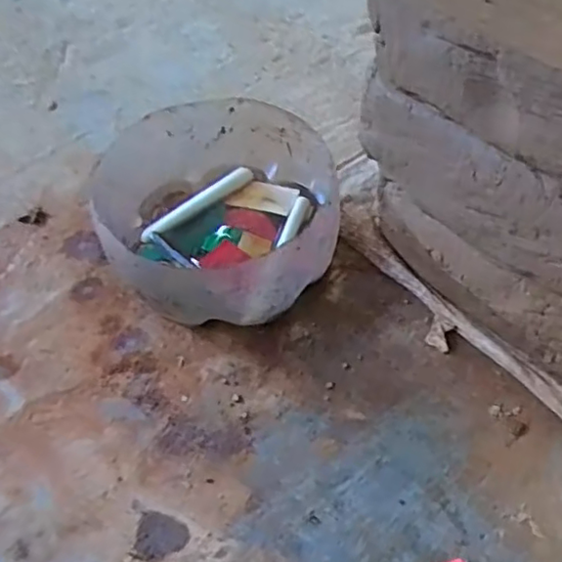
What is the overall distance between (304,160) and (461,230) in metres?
0.24

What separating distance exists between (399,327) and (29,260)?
0.41 m

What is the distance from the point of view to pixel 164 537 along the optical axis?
1.788 feet

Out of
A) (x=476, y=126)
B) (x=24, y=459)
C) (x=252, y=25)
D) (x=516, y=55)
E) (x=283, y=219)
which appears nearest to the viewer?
(x=516, y=55)

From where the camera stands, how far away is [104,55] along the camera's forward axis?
3.083 feet

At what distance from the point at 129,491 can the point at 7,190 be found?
1.318ft

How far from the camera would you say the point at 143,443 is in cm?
60.1

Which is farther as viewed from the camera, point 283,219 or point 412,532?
point 283,219

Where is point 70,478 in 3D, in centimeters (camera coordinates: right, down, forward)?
(-18.9, 18.0, 58.1)

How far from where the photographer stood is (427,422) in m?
0.59

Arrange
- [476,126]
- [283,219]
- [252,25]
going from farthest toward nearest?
1. [252,25]
2. [283,219]
3. [476,126]

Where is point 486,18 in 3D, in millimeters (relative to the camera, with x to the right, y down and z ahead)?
(130, -166, 404)

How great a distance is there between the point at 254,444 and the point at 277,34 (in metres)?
0.63

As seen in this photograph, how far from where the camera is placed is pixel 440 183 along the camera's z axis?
518 mm

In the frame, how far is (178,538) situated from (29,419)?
0.19 meters

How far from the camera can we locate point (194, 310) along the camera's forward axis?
619 mm

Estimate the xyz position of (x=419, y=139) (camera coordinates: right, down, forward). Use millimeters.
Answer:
(112, -113, 509)

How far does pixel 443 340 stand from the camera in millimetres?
644

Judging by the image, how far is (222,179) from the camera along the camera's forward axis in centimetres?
74.0

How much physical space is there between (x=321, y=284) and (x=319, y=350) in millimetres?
81

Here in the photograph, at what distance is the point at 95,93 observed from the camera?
0.90m

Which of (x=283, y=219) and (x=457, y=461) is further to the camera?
(x=283, y=219)

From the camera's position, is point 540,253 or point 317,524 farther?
point 317,524
